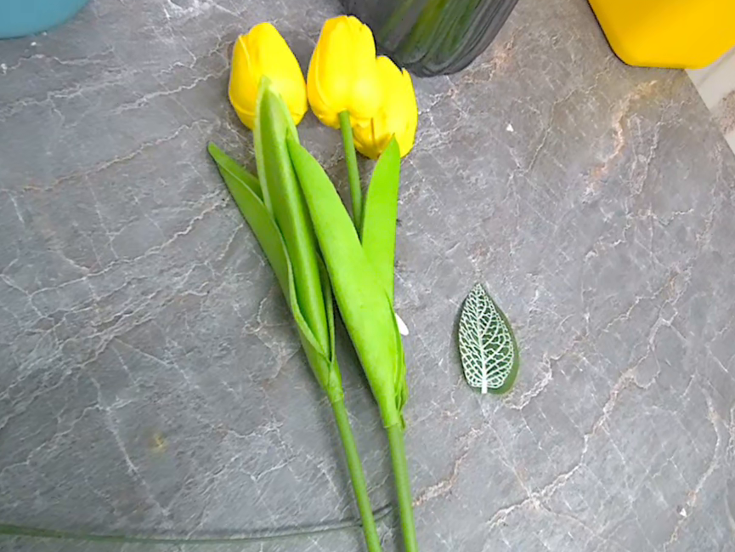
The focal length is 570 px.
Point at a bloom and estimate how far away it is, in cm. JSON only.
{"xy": [390, 123], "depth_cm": 26.5}
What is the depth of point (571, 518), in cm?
27.2
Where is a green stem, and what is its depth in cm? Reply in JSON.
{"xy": [339, 406], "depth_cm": 22.1}
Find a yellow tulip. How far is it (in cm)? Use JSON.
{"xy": [265, 55], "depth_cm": 23.9}
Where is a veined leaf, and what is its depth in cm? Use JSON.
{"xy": [486, 343], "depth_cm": 28.3}
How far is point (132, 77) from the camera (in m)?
0.238
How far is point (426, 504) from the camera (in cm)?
23.7
